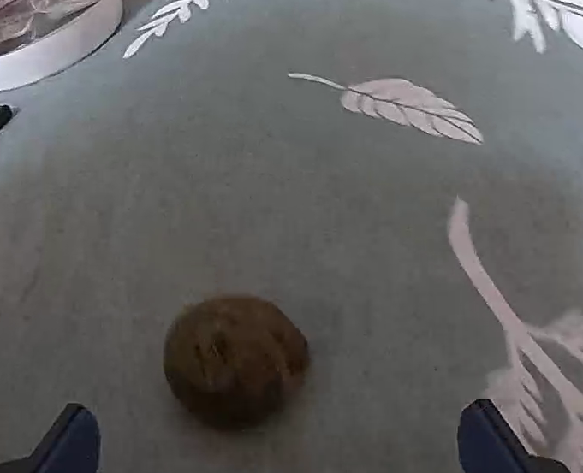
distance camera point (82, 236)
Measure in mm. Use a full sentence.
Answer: Point (82, 236) appears at a camera distance of 210 millimetres.
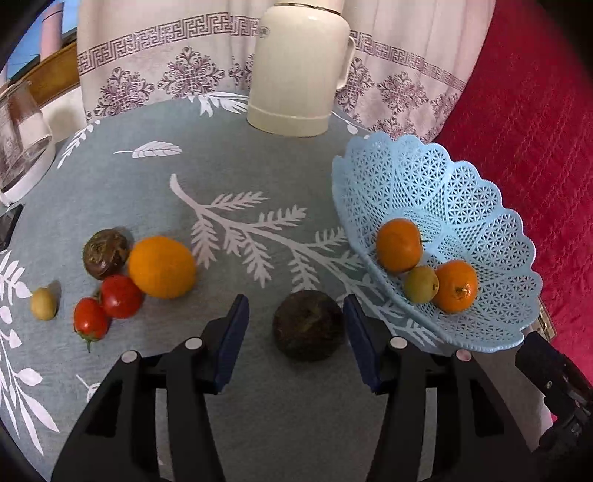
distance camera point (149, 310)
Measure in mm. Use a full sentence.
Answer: Point (149, 310) appears at a camera distance of 120 millimetres.
